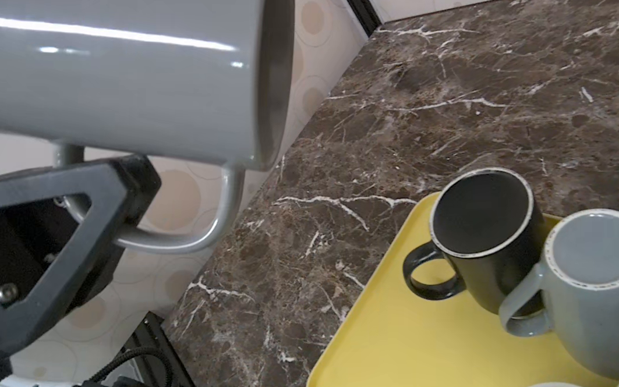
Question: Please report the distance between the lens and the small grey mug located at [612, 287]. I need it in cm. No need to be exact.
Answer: The depth is 20 cm.

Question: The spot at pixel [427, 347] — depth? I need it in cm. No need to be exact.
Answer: Roughly 36 cm from the viewpoint.

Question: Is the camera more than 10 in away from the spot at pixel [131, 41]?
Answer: No

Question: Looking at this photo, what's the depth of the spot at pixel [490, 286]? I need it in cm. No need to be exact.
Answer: 29 cm from the camera.

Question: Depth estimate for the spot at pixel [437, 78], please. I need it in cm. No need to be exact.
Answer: Around 60 cm.

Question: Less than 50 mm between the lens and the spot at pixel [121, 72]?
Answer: No

